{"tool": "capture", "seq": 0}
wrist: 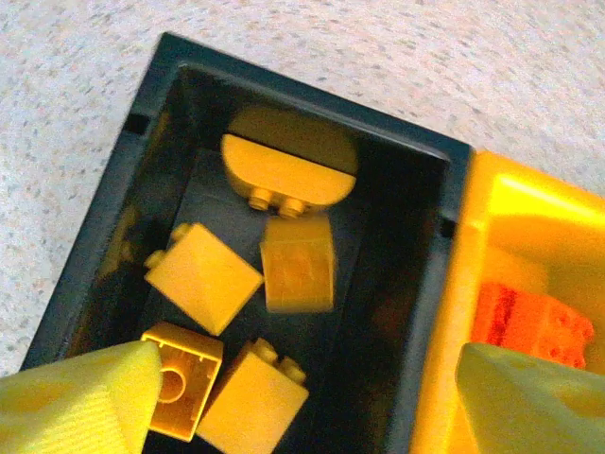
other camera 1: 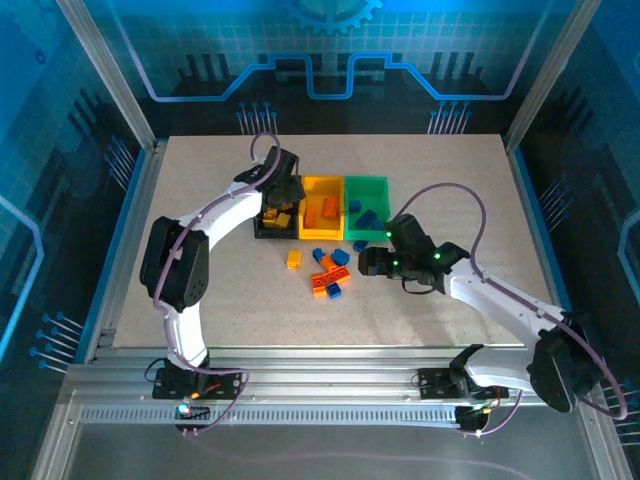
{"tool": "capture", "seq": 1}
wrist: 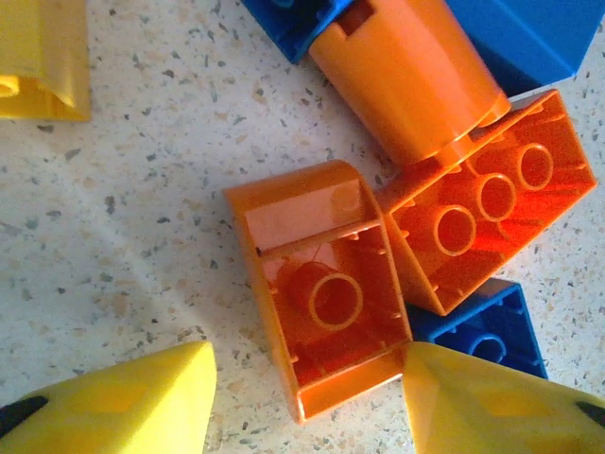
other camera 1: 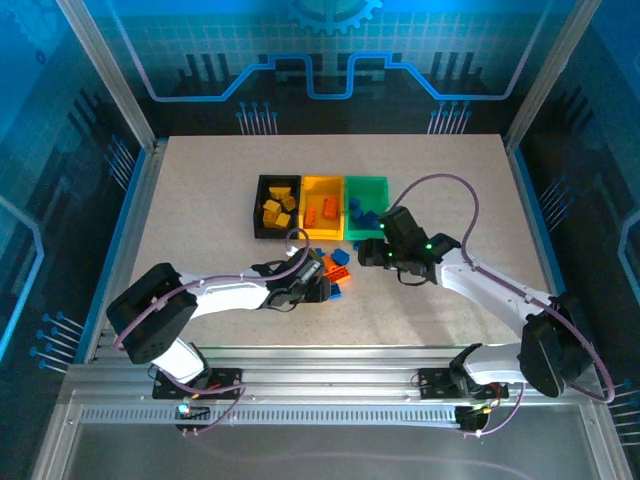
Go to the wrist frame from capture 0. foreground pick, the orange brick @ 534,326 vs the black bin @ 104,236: The black bin.
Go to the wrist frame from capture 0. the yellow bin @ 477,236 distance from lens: 5.2 in.
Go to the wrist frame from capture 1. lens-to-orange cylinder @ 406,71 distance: 3.2 in.
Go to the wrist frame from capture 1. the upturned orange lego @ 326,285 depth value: 3.6 in.
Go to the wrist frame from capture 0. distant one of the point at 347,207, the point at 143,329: The point at 347,207.
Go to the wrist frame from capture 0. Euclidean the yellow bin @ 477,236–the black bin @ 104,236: 4.9 in.
